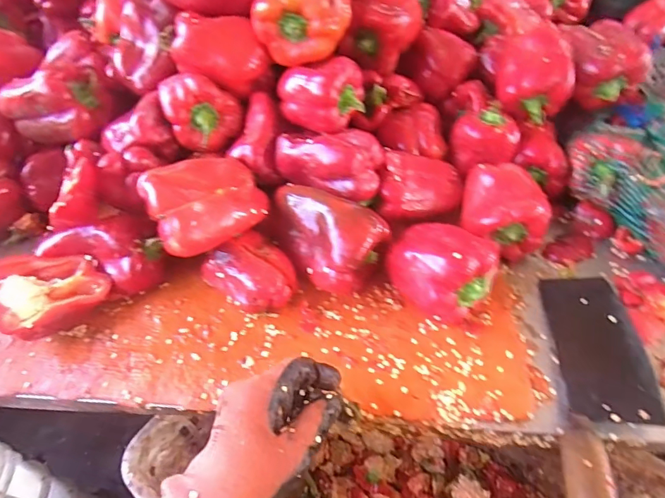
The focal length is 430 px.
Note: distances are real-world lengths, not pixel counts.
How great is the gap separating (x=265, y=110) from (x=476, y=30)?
0.330m

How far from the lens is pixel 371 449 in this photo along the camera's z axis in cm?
64.0

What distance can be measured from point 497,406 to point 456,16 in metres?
0.473

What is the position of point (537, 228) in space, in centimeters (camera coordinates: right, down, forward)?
(20.4, -2.0, 42.6)

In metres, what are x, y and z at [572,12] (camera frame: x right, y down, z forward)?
(0.434, -0.427, 0.774)

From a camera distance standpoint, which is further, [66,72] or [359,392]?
[66,72]

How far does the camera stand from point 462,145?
1.585 ft

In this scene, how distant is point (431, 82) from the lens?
0.536 m

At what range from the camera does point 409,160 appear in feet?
1.493

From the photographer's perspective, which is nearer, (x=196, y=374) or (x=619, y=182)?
(x=196, y=374)

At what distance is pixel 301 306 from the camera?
1.382 feet

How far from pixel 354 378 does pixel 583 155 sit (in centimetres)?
34.7

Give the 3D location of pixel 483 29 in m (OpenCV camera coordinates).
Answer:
(0.208, -0.302, 0.588)

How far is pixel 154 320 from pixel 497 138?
1.318 feet

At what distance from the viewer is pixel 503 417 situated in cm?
35.2

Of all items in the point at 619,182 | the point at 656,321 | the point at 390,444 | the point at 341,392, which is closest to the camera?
the point at 341,392

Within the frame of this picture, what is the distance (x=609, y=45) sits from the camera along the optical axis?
0.479 meters

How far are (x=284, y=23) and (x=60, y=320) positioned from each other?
1.171 ft

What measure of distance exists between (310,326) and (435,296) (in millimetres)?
121

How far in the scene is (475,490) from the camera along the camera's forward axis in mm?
551

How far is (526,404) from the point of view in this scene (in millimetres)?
357

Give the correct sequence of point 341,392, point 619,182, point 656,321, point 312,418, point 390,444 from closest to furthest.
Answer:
point 312,418
point 341,392
point 656,321
point 619,182
point 390,444

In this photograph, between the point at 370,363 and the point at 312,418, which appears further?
the point at 370,363
